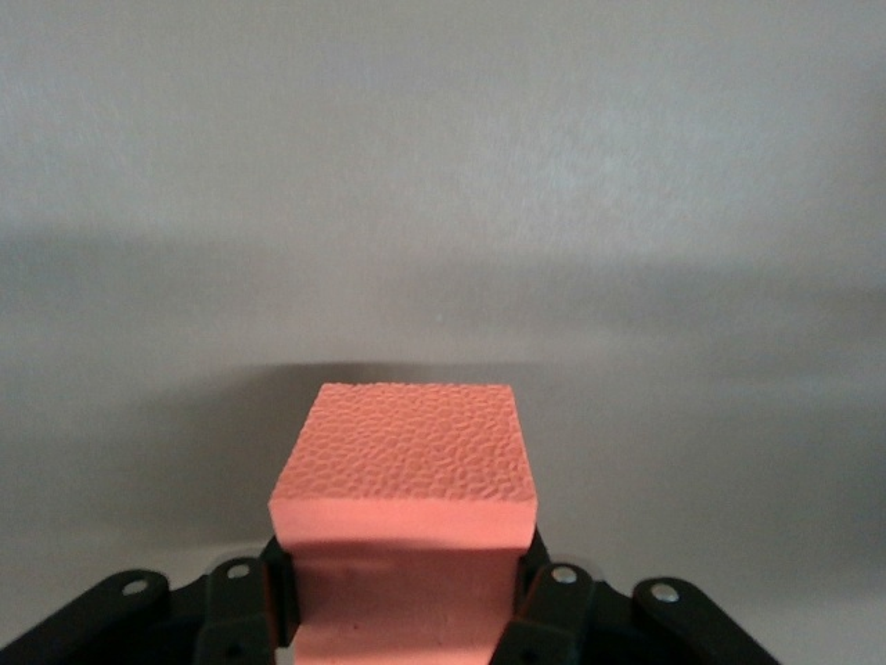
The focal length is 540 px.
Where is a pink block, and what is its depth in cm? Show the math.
Position in the image: (404, 504)
Edges: (274, 524), (533, 524)
Size in the image = 533 − 274 = 259 px
Real size ≈ 5.8 cm
Distance from the camera = focal length × real size / size in the image = 540 × 5.8 / 259 = 12.1 cm
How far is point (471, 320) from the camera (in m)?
0.224
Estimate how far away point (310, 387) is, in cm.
21.6
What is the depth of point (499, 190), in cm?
21.4
